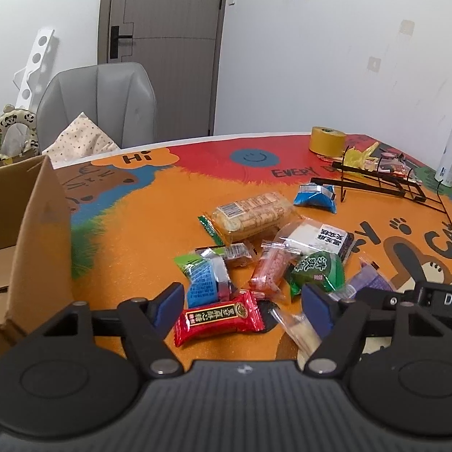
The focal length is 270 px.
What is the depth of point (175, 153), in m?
0.49
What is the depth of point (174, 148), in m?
0.51
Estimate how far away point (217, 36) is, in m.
1.63
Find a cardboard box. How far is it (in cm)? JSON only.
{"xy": [30, 278], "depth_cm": 11.1}
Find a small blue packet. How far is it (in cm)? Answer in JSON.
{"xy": [311, 195], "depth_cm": 36.3}
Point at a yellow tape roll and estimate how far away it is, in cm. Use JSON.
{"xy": [328, 142], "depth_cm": 54.0}
